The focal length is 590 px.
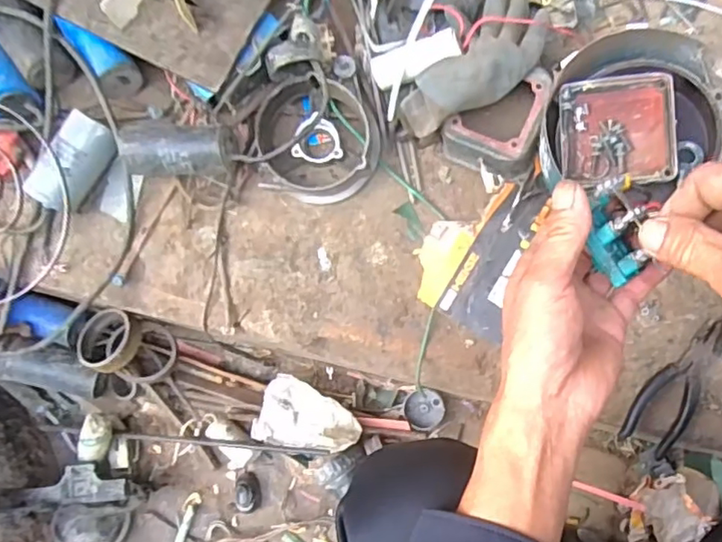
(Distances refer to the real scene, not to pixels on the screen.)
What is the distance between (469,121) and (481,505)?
49.0 centimetres

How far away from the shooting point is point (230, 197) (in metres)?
0.721

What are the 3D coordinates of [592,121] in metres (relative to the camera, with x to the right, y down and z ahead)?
(0.239, -0.151, 0.595)

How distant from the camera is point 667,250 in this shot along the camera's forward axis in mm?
289

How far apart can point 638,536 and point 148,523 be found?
0.670m

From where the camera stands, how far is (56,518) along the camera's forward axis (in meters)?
0.828

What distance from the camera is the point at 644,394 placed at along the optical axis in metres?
0.577

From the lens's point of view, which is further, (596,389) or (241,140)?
(241,140)

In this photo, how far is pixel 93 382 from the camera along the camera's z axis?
2.831ft

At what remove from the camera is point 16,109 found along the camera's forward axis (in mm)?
766

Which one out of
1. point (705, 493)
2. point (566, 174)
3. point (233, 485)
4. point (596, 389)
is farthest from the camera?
point (233, 485)

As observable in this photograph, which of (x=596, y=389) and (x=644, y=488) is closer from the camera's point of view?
(x=596, y=389)

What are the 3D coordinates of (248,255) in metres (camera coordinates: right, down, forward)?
(-0.117, -0.011, 0.712)

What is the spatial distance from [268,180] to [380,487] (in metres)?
0.431

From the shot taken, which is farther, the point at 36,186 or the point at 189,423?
the point at 189,423

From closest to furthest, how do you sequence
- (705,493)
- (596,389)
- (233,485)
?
1. (596,389)
2. (705,493)
3. (233,485)

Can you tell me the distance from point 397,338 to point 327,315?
0.084 meters

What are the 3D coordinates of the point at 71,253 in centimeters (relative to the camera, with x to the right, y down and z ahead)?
(-31.3, -1.0, 75.6)

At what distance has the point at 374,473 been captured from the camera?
375 mm

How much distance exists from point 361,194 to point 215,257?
7.05 inches

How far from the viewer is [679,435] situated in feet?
1.842

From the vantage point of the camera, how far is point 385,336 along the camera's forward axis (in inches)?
26.93

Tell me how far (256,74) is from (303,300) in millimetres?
243
